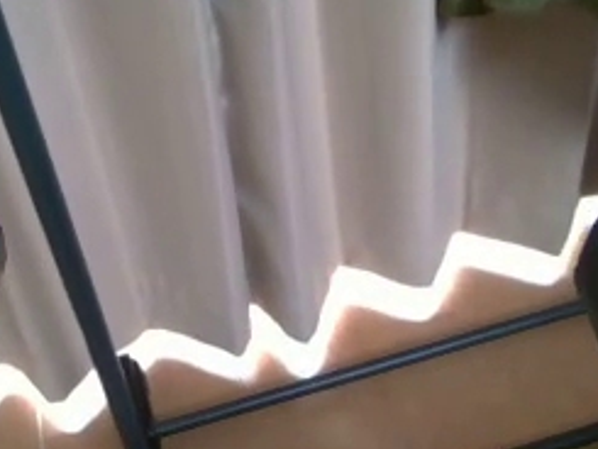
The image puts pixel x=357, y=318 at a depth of 105.7 cm.
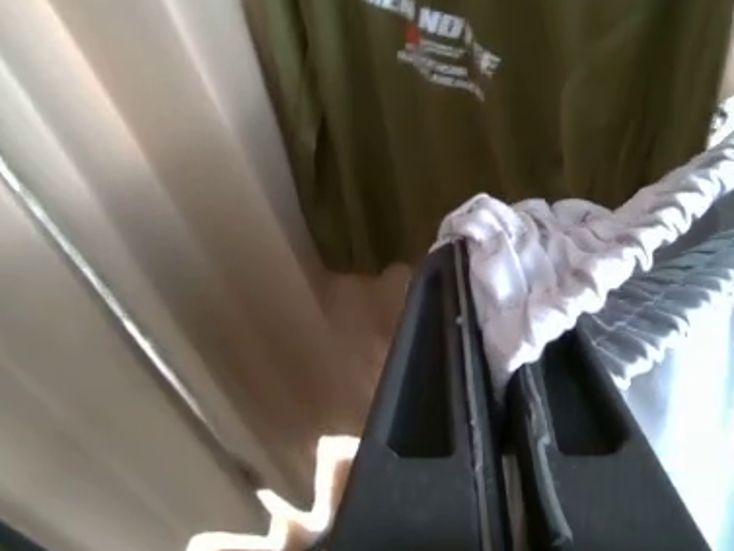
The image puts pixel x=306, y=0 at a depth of 56.3 cm.
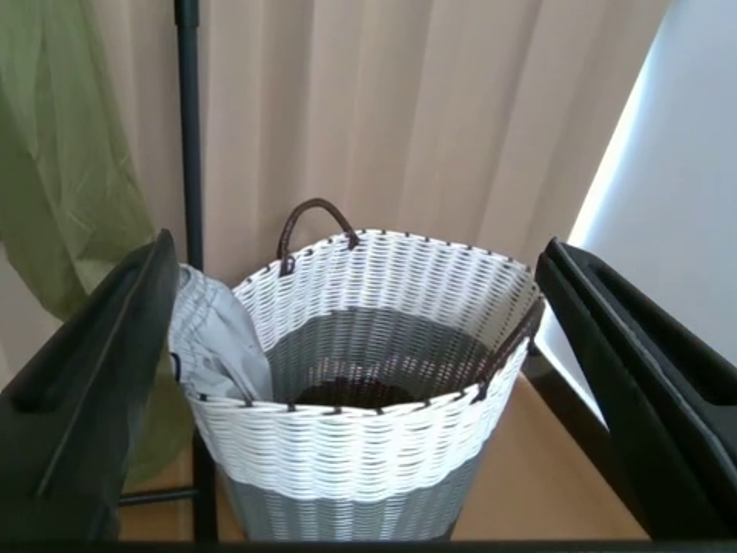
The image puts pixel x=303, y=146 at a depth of 84.5 cm.
